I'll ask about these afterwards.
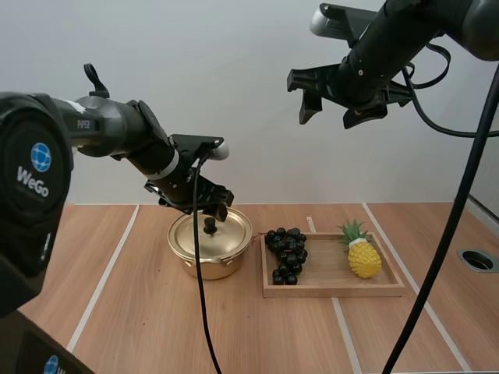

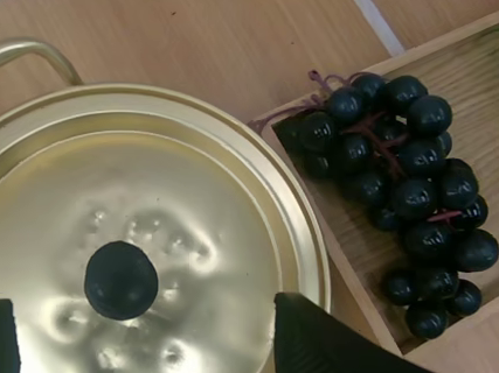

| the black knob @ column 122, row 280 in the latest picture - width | 2.6 centimetres |
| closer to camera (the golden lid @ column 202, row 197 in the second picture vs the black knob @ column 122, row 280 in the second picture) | The black knob |
